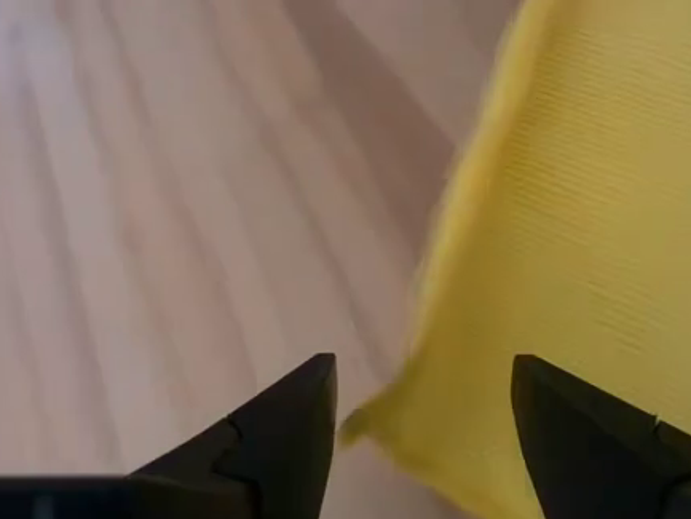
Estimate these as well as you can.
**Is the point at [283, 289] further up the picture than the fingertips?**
Yes.

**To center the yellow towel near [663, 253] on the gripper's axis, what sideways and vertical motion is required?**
5.3 centimeters right, 2.4 centimeters up.

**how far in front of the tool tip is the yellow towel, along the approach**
Roughly 1.8 centimeters.

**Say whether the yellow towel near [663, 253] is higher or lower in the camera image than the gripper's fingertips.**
Higher.

